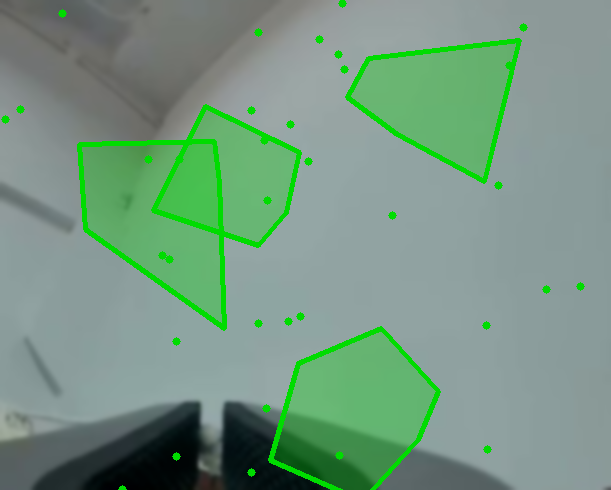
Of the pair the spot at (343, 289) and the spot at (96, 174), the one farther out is the spot at (96, 174).
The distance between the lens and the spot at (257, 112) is 0.68 m.
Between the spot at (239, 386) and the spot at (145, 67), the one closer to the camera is the spot at (239, 386).
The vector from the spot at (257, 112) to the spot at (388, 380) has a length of 0.65 m.
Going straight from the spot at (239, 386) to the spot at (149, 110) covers 1.71 m.
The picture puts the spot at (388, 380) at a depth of 0.24 m.
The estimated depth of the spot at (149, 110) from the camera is 1.43 m.
